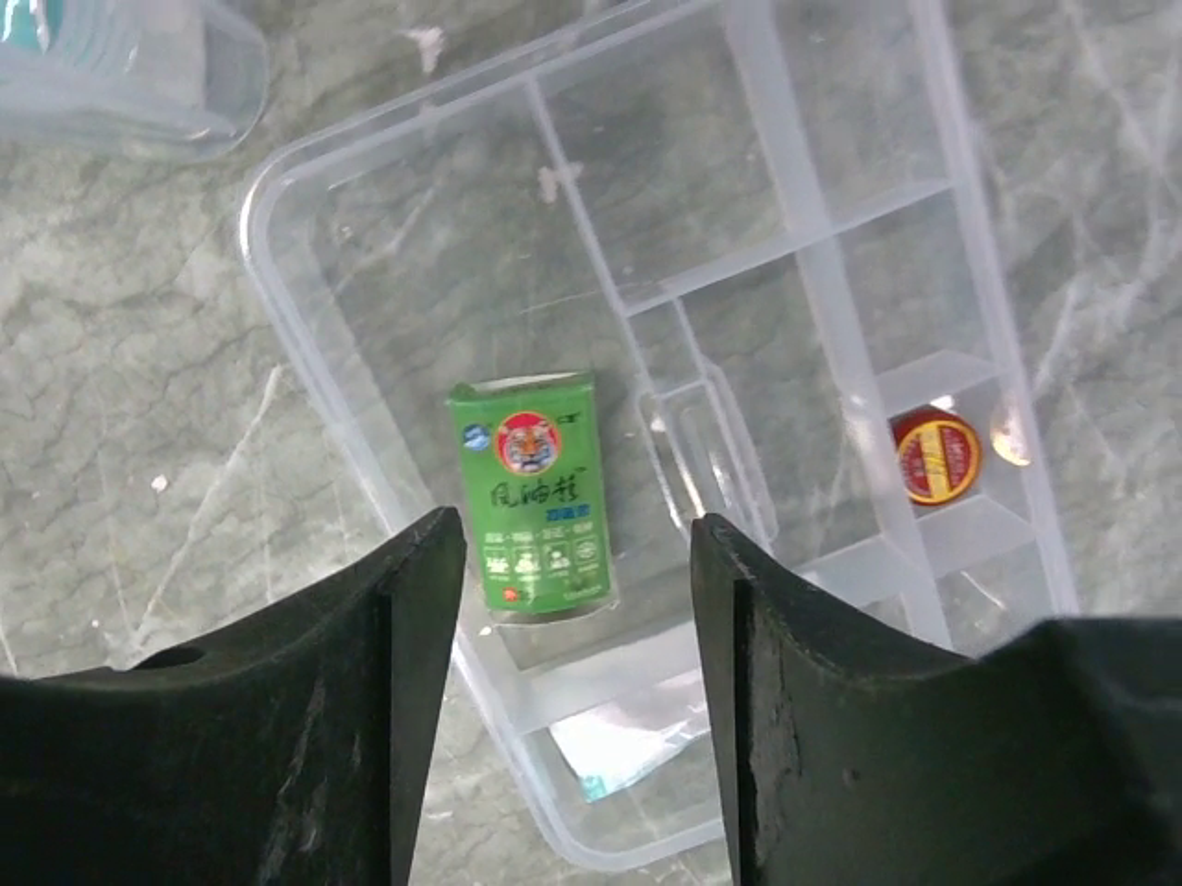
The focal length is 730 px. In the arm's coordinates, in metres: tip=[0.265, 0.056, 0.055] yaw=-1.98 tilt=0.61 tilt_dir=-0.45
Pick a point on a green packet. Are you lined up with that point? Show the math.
Green packet: at (527, 432)
Where the gripper would land if lowered vertically: (588, 478)
Error right in the picture: about -0.015 m
Error up in the picture: about 0.012 m
Picture right, in the arm's axes = (cos(yaw), sin(yaw)) = (cos(-1.98), sin(-1.98)) = (-0.398, -0.917)
Picture up, in the arm's axes = (-sin(yaw), cos(yaw)) = (0.917, -0.398)
Move = error right * picture right + error up * picture up = -0.015 * (-0.398, -0.917) + 0.012 * (0.917, -0.398) = (0.017, 0.009) m
Goal = tip + move = (0.265, 0.056) + (0.017, 0.009) = (0.282, 0.065) m
Length of the move = sqrt(0.017^2 + 0.009^2) = 0.019 m
Lined up (within 0.02 m)? 0.019 < 0.02, so yes
